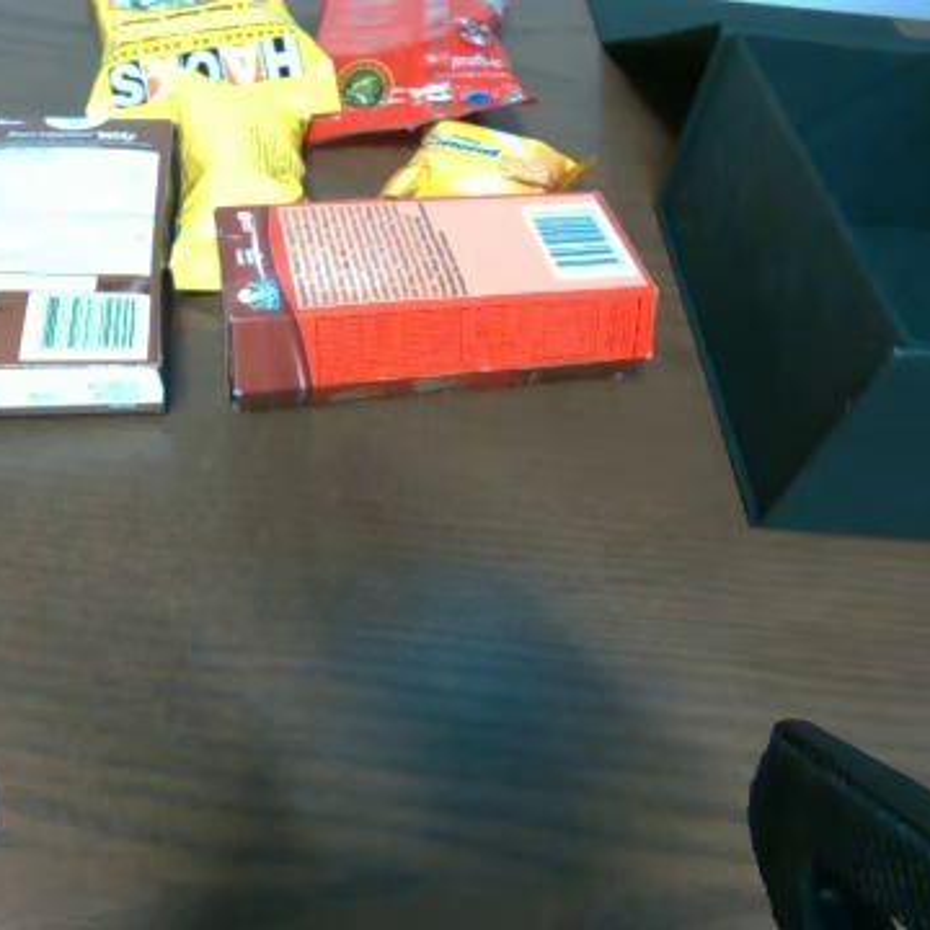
fingertips to the small yellow packet near [238, 127] ... 28.9 cm
